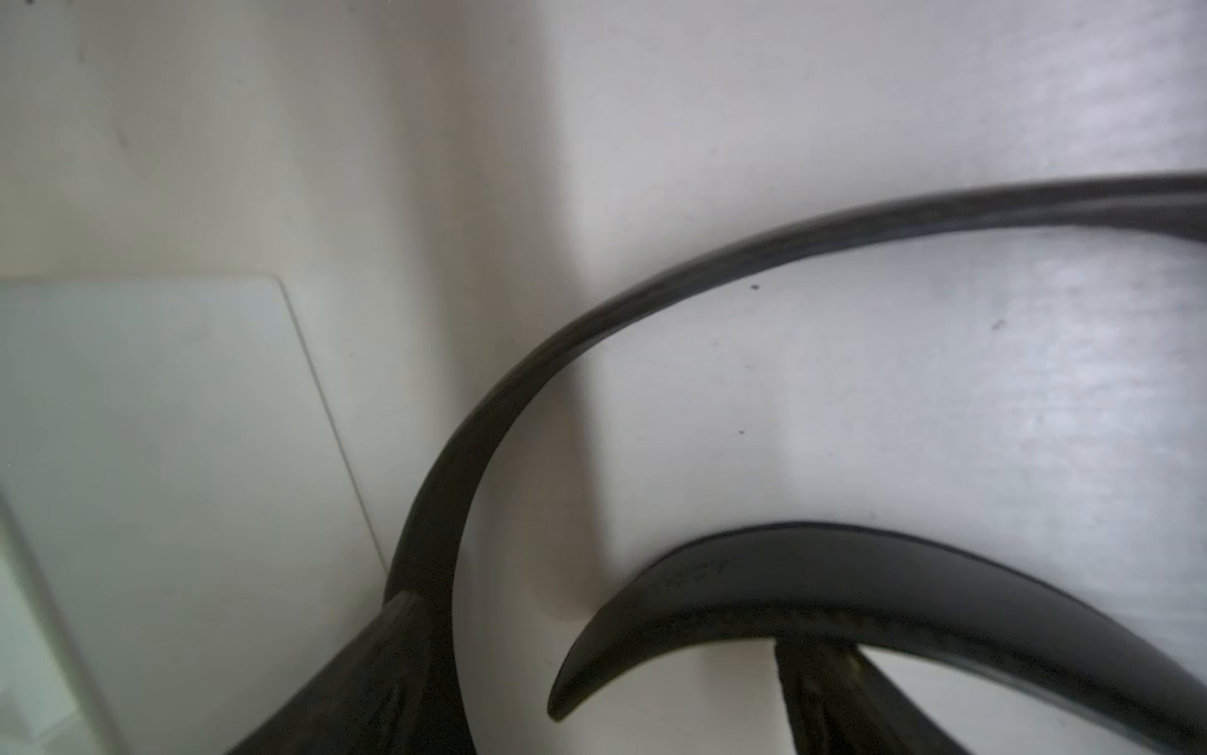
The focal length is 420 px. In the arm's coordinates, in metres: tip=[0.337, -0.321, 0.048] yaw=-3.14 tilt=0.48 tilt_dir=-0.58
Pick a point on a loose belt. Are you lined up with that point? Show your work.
Loose belt: pixel (850, 567)
Where the gripper would land: (644, 535)
Gap right in the picture ≈ 0.050 m
Gap up in the picture ≈ 0.012 m, ignoring height (the point only appears below the landing spot because of the viewpoint)
Picture right, in the arm's axes = (cos(yaw), sin(yaw)) = (cos(-3.14), sin(-3.14)) = (-1.000, -0.002)
Picture up, in the arm's axes = (-sin(yaw), cos(yaw)) = (0.002, -1.000)
Move = gap right × picture right + gap up × picture up = 0.050 × (-1.000, -0.002) + 0.012 × (0.002, -1.000) = (-0.050, -0.012) m
Goal = tip + move = (0.337, -0.321) + (-0.050, -0.012) = (0.287, -0.333) m
Length of the move = √((-0.050)² + (-0.012)²) = 0.051 m
Lined up (within 0.02 m)? 0.051 ≥ 0.02, so no
